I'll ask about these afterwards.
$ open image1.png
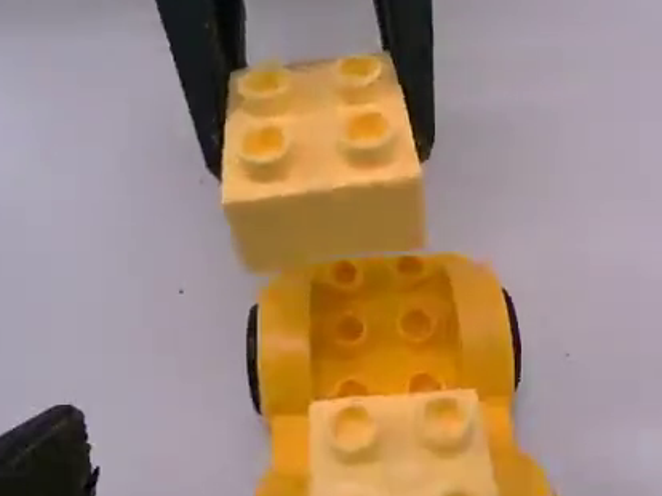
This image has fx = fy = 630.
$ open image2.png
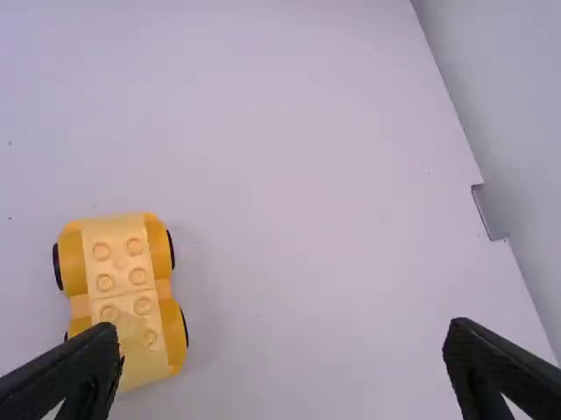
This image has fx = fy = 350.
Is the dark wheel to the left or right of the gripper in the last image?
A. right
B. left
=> B
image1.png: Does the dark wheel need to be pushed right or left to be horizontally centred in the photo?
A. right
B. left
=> B
